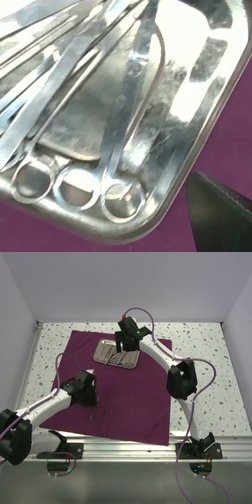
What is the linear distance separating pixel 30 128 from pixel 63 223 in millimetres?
62

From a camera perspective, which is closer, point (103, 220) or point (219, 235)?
point (219, 235)

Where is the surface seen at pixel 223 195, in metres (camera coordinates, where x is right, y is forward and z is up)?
(0.028, 0.118, -0.020)

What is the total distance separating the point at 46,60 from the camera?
0.221 m

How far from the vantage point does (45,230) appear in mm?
244

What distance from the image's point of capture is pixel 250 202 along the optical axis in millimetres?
115

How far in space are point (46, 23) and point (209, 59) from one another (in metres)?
0.091

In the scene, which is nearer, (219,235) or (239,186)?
(219,235)

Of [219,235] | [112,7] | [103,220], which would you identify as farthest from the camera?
[103,220]

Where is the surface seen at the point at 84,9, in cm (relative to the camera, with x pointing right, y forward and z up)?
(-2.3, 21.7, 6.3)

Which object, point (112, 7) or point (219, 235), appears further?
point (112, 7)

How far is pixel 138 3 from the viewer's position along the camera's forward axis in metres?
0.218

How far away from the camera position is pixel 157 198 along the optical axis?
0.785 ft

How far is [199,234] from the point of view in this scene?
0.133 meters

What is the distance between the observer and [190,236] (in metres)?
0.248

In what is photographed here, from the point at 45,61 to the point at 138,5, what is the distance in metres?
0.059

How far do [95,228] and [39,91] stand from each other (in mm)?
89

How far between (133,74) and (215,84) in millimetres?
45

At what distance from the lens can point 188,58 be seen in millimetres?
225

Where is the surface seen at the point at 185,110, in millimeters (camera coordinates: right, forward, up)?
(33, 230, 9)

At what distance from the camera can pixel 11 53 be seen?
0.719 feet

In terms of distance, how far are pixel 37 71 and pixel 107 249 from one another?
11.7cm

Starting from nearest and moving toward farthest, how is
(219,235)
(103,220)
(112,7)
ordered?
(219,235) → (112,7) → (103,220)
